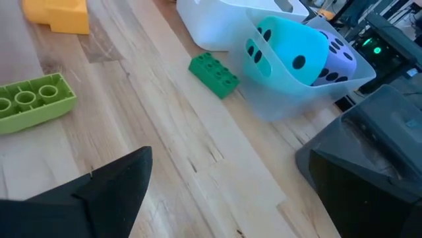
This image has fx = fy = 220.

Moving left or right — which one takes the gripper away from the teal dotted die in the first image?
left
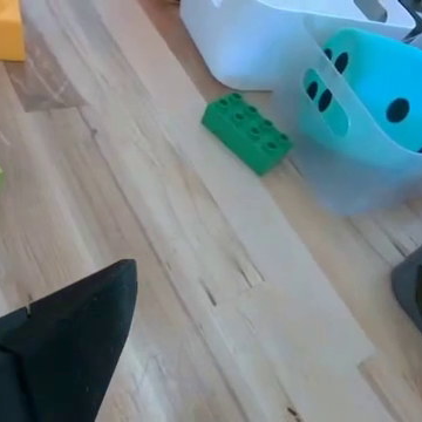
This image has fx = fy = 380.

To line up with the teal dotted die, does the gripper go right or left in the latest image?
right
